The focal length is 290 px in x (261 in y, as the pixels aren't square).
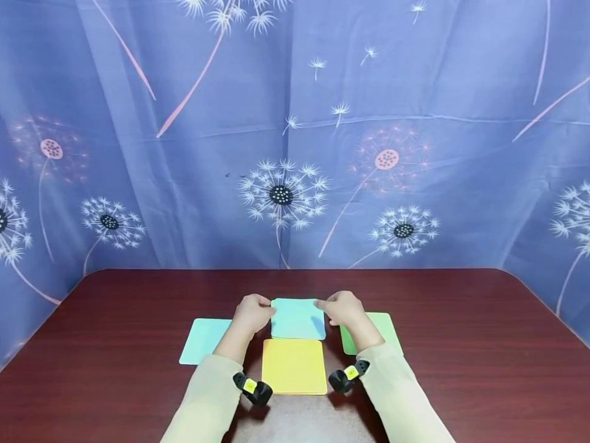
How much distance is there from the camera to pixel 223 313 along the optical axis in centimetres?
57.7

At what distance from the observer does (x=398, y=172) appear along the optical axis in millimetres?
564

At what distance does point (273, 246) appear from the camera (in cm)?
65.9

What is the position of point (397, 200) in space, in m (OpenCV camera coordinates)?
(0.203, -0.046, 0.596)

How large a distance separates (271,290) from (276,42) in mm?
506

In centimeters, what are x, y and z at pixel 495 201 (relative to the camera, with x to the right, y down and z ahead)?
(40.2, -4.5, 61.7)

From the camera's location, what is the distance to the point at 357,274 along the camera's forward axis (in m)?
0.696

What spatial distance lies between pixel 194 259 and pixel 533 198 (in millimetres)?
725

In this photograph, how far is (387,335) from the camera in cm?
53.5

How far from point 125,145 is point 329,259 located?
0.486m

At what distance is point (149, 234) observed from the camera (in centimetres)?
60.9

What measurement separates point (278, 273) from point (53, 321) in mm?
467

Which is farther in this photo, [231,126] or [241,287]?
[241,287]

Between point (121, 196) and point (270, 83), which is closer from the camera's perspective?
point (270, 83)

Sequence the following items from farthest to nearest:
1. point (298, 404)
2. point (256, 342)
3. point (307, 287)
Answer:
1. point (307, 287)
2. point (256, 342)
3. point (298, 404)

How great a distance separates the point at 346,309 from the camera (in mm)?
478

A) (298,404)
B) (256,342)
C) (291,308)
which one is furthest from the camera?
(291,308)

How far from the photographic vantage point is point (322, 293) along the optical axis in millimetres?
630

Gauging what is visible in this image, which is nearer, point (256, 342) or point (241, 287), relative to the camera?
point (256, 342)

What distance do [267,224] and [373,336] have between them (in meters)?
0.309

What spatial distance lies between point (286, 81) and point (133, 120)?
26.2cm

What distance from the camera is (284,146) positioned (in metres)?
0.512

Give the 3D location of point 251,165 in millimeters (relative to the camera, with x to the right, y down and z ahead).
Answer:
(-81, -114, 535)
